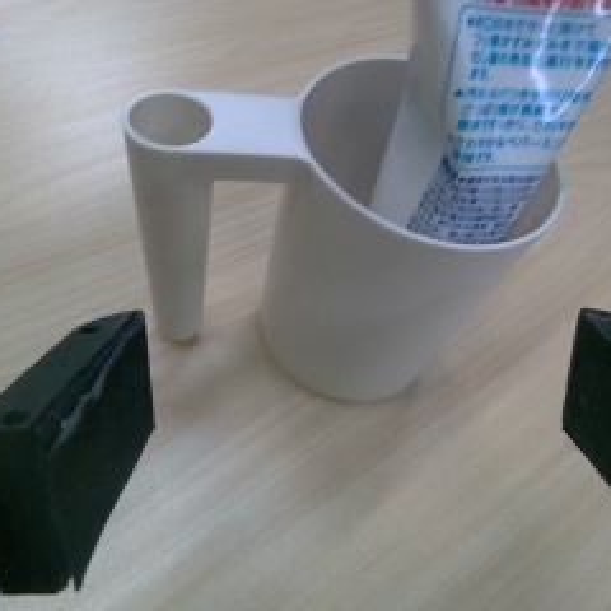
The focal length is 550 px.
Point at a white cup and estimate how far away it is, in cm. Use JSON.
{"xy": [375, 288], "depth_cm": 14.6}
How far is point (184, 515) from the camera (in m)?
0.177
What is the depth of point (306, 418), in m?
0.203
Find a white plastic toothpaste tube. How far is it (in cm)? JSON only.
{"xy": [510, 64], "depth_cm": 11.6}
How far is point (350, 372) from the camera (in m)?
0.188
